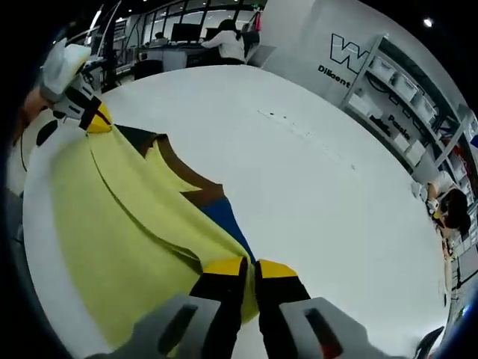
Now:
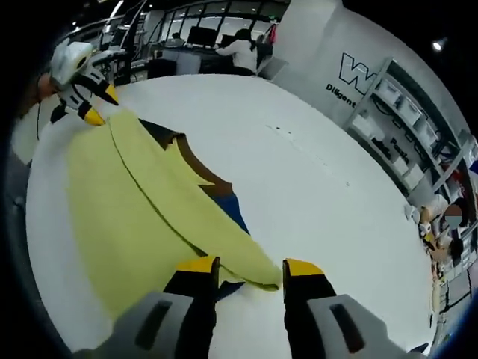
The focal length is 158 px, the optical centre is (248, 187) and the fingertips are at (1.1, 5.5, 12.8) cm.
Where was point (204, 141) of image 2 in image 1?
[191, 139]
